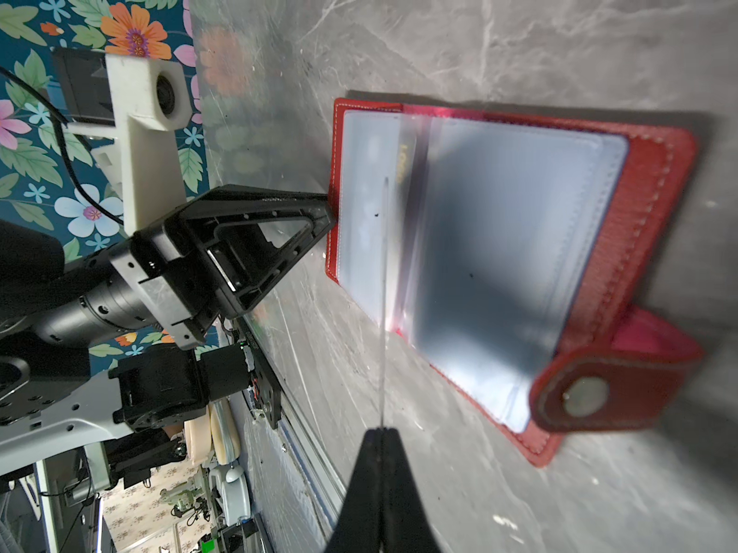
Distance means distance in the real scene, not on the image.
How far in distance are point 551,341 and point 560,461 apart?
0.045 metres

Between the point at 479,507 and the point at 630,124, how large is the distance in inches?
6.27

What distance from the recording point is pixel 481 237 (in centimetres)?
11.2

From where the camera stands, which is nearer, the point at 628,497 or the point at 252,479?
the point at 628,497

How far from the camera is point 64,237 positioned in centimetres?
56.2

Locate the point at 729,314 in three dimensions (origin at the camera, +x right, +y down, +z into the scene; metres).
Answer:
(0.082, 0.008, 0.068)

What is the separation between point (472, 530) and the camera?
0.157m

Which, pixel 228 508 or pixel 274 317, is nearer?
pixel 274 317

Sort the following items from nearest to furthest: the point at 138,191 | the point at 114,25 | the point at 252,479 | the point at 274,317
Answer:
the point at 138,191 → the point at 274,317 → the point at 114,25 → the point at 252,479

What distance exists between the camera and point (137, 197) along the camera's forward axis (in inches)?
6.66

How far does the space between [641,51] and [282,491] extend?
54.3 centimetres

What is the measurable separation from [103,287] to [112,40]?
0.534 metres

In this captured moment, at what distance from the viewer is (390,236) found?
0.153 meters

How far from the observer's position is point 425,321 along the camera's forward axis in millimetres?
145

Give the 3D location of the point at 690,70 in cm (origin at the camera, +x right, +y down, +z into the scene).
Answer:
(7.2, -4.3, 6.5)

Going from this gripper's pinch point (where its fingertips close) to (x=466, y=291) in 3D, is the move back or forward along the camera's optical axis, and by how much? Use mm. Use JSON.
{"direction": "forward", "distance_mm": 27}

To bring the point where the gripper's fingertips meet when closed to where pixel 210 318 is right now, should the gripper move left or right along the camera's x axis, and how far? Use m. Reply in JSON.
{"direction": "left", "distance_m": 0.098}

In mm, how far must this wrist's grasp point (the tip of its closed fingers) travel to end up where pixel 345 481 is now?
216

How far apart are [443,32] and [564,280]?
97 millimetres

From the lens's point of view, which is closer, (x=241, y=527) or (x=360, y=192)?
(x=360, y=192)

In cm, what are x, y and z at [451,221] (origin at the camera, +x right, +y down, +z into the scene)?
(3.4, -2.1, 12.2)

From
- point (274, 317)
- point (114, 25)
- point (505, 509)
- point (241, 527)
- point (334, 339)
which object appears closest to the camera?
point (505, 509)

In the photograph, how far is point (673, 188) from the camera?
0.068 m

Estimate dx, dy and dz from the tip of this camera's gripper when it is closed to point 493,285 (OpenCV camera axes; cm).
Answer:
(4.3, -4.4, 1.6)

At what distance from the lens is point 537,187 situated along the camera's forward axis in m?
0.093

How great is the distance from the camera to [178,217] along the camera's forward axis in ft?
0.567

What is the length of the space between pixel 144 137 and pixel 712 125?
22.1 cm
